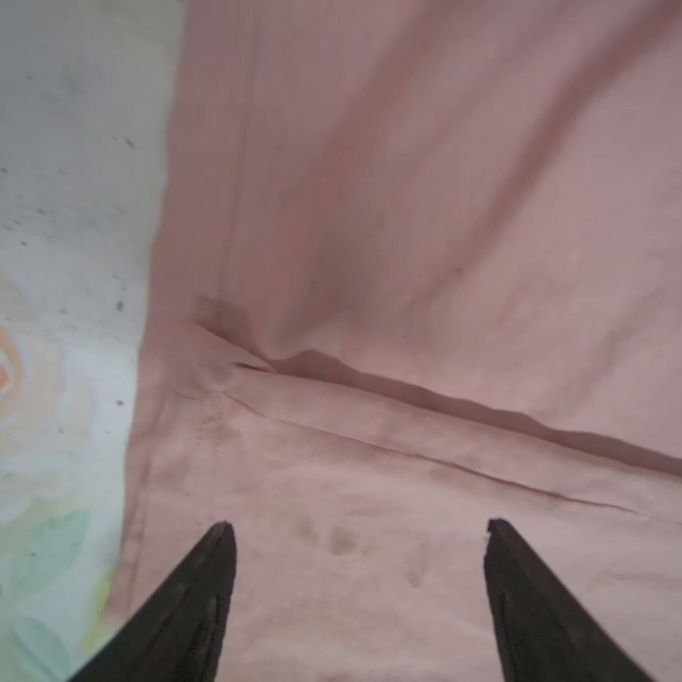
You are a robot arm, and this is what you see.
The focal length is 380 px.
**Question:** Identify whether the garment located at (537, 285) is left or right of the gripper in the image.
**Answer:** Right for the garment located at (537, 285).

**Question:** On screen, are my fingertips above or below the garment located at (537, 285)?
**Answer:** In the frame, the fingertips are below the garment located at (537, 285).

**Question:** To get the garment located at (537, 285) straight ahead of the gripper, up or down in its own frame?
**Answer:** It's up in the gripper's frame.

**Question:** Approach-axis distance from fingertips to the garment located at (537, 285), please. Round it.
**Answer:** About 8 cm along the axis.

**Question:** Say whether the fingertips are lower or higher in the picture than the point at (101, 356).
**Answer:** In the picture, the fingertips appear lower than the point at (101, 356).

